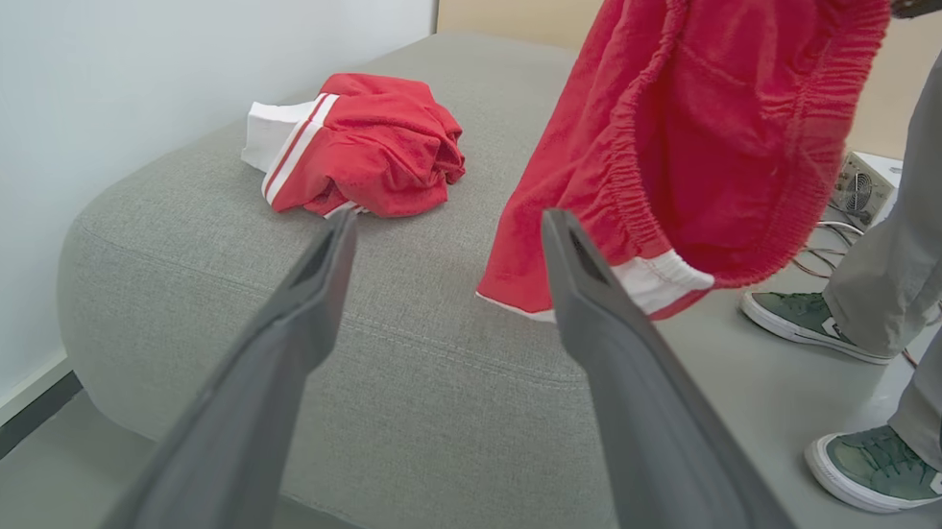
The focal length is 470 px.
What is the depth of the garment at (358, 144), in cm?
40.3
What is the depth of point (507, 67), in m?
0.871
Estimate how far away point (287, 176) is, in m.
0.386
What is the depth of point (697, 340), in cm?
83.2
